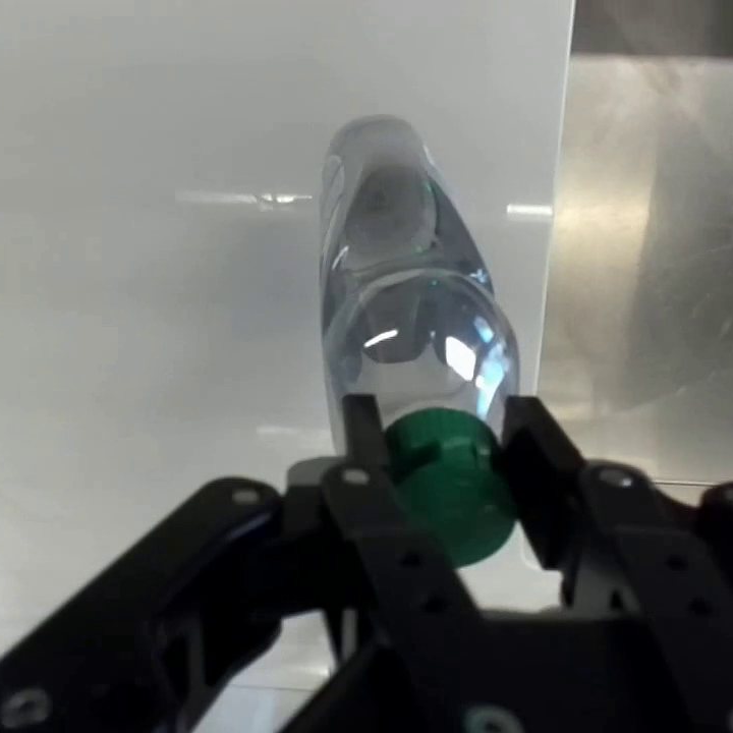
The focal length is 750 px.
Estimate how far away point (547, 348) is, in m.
0.588
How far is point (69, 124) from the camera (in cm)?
40.3
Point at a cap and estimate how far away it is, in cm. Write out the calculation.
Location: (456, 513)
Edge pixels: (429, 409), (474, 564)
Size in the image = sqrt((474 - 429)^2 + (564 - 409)^2) = 161 px
Physical size: about 3.5 cm
Depth = focal length * physical size / size in the image = 750 * 3.5 / 161 = 16.3 cm
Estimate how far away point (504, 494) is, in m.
0.159
